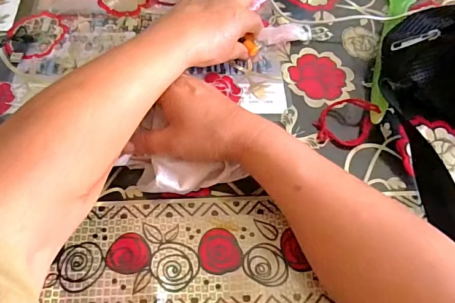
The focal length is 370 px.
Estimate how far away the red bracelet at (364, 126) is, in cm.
37.4
